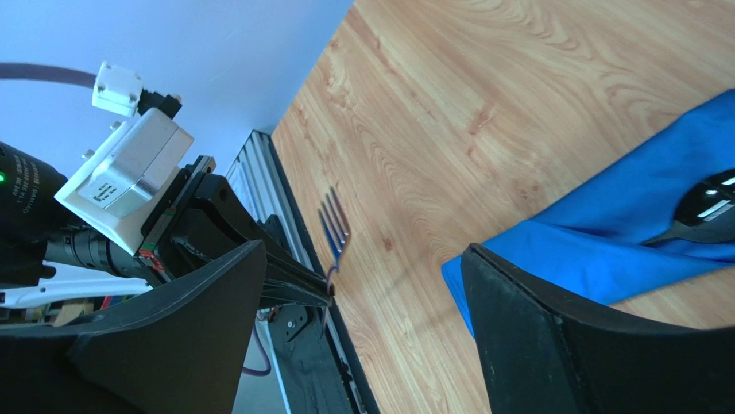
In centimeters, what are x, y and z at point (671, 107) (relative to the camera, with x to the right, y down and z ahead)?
(22.0, -7.0, 26.1)

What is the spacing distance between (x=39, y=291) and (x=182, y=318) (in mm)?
466

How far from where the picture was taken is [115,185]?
166 millimetres

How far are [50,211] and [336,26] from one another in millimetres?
534

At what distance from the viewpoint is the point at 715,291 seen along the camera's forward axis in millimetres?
231

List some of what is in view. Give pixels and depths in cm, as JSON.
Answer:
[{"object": "dark spoon bowl", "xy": [712, 204], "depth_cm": 22.4}]

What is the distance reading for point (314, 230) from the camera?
546 mm

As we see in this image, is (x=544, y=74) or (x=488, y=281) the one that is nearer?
(x=488, y=281)

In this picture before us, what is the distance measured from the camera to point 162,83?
1.989 ft

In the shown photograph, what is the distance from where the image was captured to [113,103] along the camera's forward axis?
17.4cm

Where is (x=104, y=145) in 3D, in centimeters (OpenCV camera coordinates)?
(-11.3, -2.7, 16.1)

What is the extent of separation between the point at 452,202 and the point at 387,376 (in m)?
0.205

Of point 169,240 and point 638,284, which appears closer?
point 169,240

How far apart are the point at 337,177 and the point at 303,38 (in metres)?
0.273

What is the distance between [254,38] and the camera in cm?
60.3

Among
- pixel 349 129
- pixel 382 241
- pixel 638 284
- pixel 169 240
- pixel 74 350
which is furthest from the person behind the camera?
pixel 349 129

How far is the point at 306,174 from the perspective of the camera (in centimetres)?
58.3

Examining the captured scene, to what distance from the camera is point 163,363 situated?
0.243 ft
